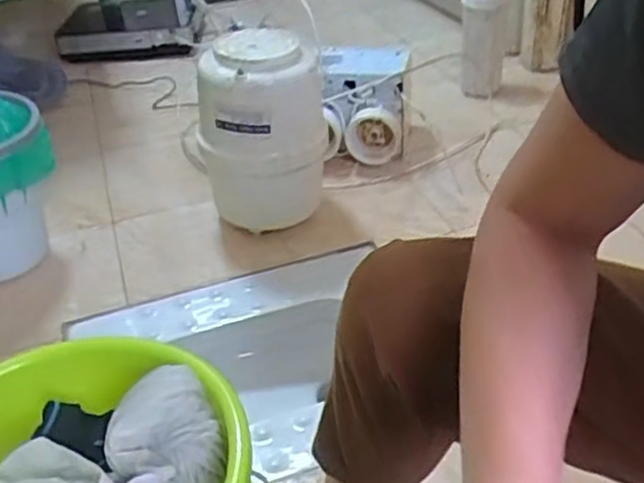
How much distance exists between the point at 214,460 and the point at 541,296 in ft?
1.178

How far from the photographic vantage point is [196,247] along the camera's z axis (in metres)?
1.318

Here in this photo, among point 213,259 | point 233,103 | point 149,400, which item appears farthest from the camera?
point 213,259

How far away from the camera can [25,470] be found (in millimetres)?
563

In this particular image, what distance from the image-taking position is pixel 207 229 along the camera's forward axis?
4.450 ft

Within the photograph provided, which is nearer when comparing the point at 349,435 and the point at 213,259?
the point at 349,435

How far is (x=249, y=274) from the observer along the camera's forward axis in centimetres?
123.6

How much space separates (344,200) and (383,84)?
0.297 meters

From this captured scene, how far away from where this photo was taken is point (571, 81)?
331 mm

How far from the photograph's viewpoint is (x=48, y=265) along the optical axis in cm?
125.4

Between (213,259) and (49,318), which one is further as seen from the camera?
(213,259)

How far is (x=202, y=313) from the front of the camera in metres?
1.147

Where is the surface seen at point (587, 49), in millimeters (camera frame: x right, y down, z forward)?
(125, -90, 324)

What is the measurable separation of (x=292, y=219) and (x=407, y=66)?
41.7 cm

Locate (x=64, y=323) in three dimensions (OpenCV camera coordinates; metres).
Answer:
(-0.433, 0.138, 1.178)

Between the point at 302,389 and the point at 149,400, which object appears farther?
the point at 302,389

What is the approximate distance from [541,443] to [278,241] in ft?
3.168

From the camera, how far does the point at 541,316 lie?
14.99 inches

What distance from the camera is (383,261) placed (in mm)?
478

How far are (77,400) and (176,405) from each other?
0.144 metres

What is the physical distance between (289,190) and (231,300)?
0.823 ft

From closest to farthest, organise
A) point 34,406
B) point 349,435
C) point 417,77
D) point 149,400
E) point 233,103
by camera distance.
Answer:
point 349,435
point 149,400
point 34,406
point 233,103
point 417,77

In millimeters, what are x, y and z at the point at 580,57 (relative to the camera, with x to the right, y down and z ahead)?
(123, -87, 327)
